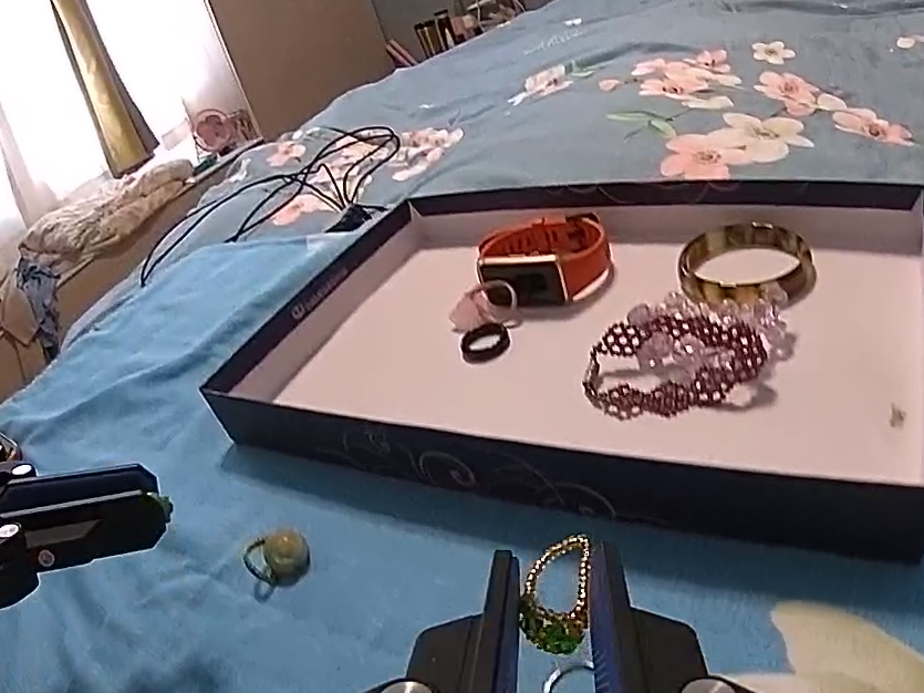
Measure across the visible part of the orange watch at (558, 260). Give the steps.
Physical size ≈ 6.3 cm
Edge pixels: (477, 268), (610, 255)
Size in pixels = √((610 − 477)² + (268 − 255)²) = 134 px
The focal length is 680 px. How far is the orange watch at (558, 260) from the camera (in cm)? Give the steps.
Depth = focal length × physical size ÷ size in pixels = 680 × 6.3 ÷ 134 = 32.0 cm
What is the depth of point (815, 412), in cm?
22.4
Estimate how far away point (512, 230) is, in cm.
35.3
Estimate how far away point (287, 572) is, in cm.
22.8
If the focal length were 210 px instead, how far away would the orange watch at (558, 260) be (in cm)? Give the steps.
Depth = focal length × physical size ÷ size in pixels = 210 × 6.3 ÷ 134 = 9.9 cm
